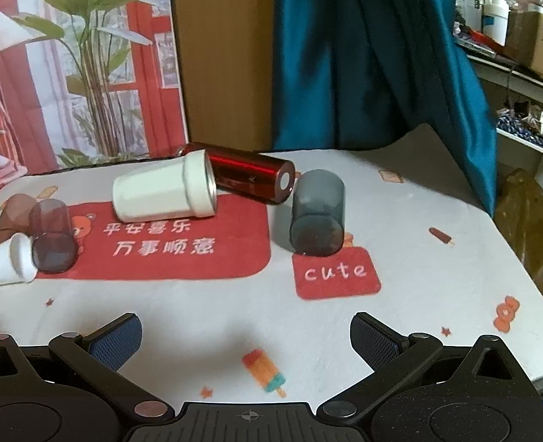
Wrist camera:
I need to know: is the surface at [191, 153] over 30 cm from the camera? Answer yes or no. Yes.
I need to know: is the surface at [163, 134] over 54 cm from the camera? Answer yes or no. Yes.
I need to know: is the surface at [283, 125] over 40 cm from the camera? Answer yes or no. Yes.
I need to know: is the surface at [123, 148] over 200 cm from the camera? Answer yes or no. No.
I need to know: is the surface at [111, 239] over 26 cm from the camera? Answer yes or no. Yes.
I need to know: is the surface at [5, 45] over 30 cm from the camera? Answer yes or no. Yes.
